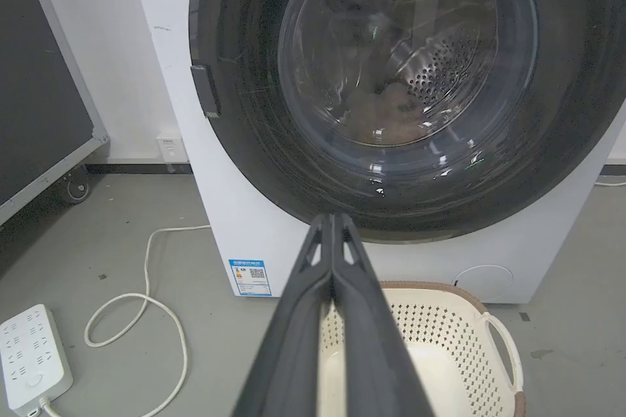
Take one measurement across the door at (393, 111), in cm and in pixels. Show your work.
Physical span ≈ 48.5 cm
Edges: (204, 111), (617, 111)
Span in pixels = 617 - 204 = 413 px
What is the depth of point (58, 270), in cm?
80.4
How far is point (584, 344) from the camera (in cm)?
59.4
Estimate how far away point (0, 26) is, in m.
0.702
